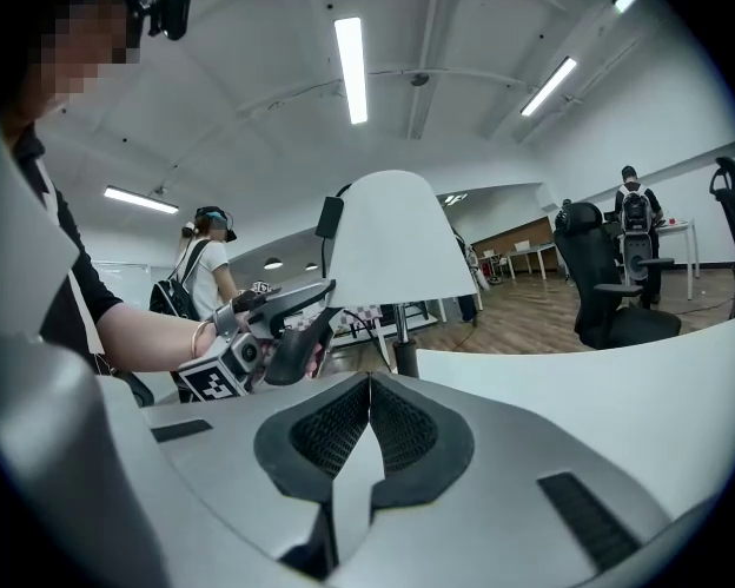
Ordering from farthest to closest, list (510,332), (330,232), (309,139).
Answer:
(309,139)
(510,332)
(330,232)

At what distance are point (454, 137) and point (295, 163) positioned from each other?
313.6 cm

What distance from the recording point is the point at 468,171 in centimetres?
268.9

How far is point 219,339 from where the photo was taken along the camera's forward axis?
16.8cm

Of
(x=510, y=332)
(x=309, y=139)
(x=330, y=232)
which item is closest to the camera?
(x=330, y=232)

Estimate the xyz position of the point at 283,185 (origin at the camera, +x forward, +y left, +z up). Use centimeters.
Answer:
(287.8, 159.8, 204.0)

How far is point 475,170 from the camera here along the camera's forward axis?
2.67 m

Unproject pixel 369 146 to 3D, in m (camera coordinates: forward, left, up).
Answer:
(2.710, -0.030, 2.700)

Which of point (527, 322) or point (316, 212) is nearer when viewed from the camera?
point (527, 322)

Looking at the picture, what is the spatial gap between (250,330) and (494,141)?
4.78 meters

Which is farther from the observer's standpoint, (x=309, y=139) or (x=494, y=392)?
(x=309, y=139)

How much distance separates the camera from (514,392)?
23.2 centimetres

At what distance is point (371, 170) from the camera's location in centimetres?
280.9

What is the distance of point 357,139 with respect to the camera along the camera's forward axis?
2.63 m

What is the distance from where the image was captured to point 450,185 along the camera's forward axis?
2768 mm

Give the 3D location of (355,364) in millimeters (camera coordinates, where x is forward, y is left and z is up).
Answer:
(2274, 163, -933)

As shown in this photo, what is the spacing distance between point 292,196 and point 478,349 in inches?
146.63

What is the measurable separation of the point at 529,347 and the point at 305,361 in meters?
2.02

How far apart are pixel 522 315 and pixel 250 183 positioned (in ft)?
17.15

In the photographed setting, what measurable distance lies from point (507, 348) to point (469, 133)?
3930mm

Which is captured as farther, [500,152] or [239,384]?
[500,152]

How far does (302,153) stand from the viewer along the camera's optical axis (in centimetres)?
272.7

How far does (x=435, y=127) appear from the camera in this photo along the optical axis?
2.47 metres
